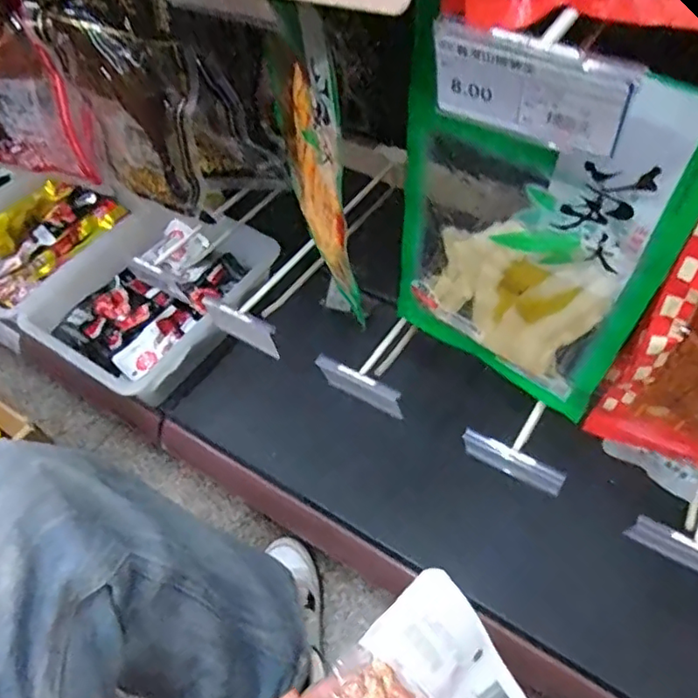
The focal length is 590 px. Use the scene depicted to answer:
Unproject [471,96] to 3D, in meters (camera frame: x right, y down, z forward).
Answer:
(0.052, -0.107, 0.257)

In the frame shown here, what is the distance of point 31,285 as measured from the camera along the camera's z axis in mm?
1003

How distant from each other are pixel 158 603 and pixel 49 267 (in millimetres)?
746

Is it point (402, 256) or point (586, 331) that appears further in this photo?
point (402, 256)

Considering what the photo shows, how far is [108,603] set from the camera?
40.0cm

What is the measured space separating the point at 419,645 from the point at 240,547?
0.370 metres

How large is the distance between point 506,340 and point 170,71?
1.057ft

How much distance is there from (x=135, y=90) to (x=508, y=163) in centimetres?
30.8

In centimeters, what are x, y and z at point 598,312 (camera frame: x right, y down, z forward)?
(15.6, -2.2, 36.8)

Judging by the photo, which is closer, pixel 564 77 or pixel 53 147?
pixel 564 77

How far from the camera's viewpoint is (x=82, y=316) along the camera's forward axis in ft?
3.052

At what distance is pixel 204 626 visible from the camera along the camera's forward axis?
1.606 ft

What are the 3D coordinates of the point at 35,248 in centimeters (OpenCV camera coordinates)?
(-53.6, -17.0, 104.0)

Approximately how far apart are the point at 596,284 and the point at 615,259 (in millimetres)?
24

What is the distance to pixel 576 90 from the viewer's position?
0.224m

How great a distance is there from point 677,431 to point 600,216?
180 millimetres

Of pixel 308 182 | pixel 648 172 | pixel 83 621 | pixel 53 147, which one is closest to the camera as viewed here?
pixel 648 172

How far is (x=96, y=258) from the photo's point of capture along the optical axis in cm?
95.9

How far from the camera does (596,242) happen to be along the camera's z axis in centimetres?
33.6

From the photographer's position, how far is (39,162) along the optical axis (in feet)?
2.092

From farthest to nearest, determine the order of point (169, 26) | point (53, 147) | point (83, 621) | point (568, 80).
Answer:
point (53, 147) > point (169, 26) > point (83, 621) > point (568, 80)

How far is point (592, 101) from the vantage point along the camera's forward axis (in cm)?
22.5

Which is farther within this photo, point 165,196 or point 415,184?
point 165,196
